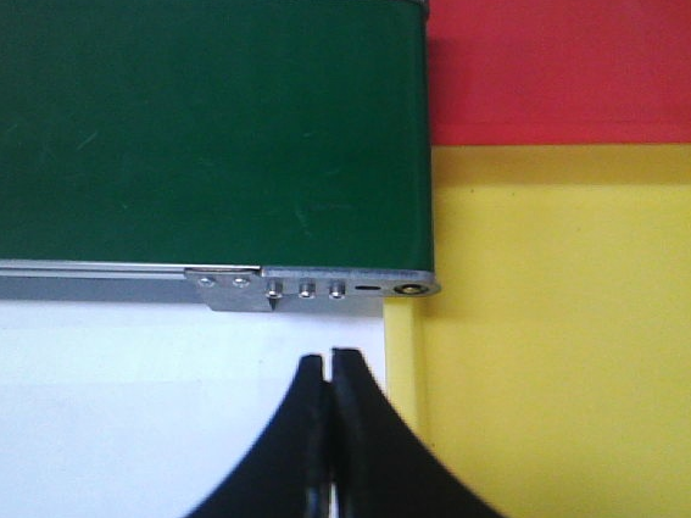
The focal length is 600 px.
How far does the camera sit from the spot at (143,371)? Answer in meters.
That's 0.315 m.
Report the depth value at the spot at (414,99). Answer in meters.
Close to 0.293 m.
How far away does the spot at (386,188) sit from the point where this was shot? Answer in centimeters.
It's 27.6 cm away.
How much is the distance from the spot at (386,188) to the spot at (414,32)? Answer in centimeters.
Around 8.9 cm, point to point.
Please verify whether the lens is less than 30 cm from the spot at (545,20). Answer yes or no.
No.
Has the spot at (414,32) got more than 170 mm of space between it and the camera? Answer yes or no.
Yes.
